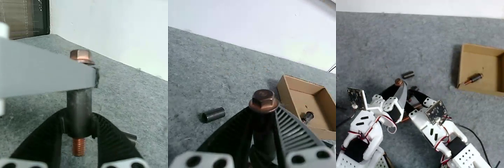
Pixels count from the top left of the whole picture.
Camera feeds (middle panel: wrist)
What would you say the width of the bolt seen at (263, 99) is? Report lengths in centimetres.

2

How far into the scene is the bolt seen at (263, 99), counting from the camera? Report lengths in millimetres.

107

